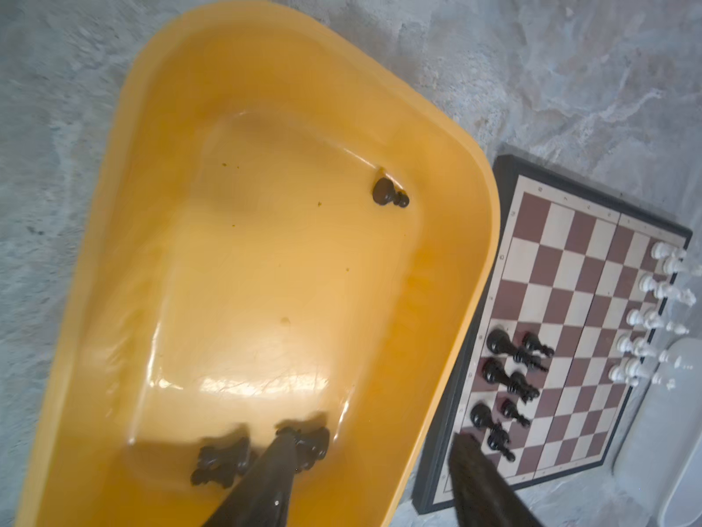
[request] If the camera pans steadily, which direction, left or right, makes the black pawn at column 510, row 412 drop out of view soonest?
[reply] left
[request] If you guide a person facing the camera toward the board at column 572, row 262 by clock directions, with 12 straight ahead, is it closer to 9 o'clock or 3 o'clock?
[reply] 9 o'clock
